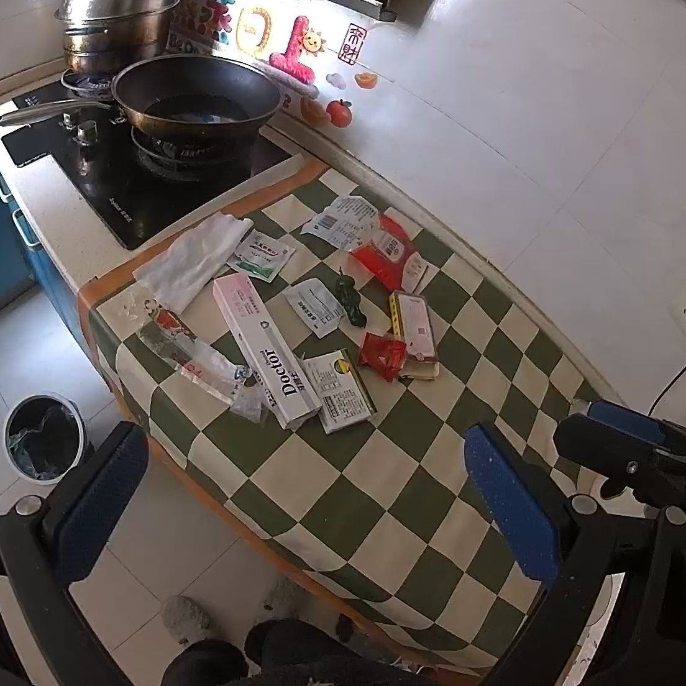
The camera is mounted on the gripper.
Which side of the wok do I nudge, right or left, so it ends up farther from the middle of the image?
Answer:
Right
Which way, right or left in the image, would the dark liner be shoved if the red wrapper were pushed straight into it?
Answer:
Left
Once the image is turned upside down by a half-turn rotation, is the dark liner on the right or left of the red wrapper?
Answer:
Right
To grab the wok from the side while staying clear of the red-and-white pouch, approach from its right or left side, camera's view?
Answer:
Left
